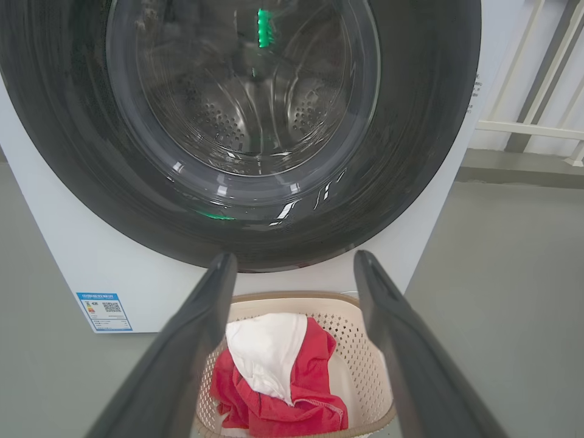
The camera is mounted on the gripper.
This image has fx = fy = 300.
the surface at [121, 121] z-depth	34.4 cm.
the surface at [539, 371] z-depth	56.8 cm.
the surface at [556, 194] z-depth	122.2 cm.
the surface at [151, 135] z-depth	37.5 cm.
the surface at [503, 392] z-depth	53.3 cm.
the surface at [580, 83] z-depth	120.2 cm.
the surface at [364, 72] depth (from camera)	33.5 cm.
